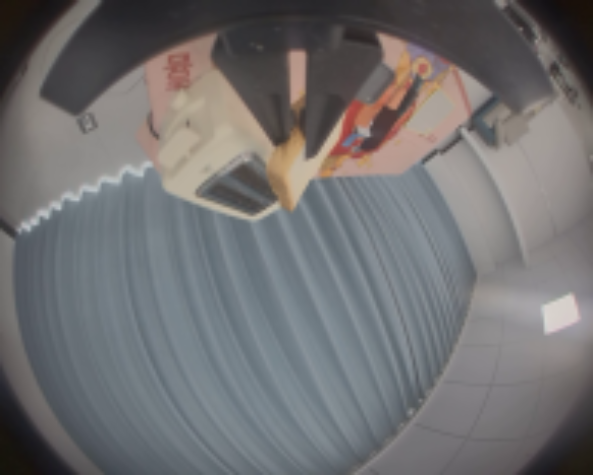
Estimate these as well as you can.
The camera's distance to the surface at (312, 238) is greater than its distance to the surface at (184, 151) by 92.4 centimetres.
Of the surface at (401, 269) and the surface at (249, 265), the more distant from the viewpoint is the surface at (401, 269).
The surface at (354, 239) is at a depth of 119.2 centimetres.
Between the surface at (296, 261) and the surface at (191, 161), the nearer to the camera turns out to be the surface at (191, 161).
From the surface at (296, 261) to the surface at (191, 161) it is 84.3 centimetres.
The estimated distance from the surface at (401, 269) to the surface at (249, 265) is 127.0 centimetres.
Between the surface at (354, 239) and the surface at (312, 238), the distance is 37.1 centimetres.
